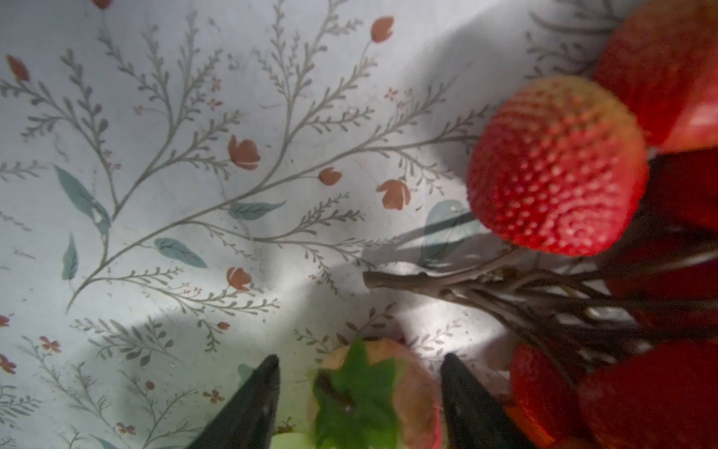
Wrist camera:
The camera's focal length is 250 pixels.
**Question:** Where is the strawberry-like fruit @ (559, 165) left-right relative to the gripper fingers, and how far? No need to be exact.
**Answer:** right: 4 cm

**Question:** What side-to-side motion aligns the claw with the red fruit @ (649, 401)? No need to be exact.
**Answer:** right: 6 cm

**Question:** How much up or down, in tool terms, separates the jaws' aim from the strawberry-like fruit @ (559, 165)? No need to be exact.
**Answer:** up: 7 cm

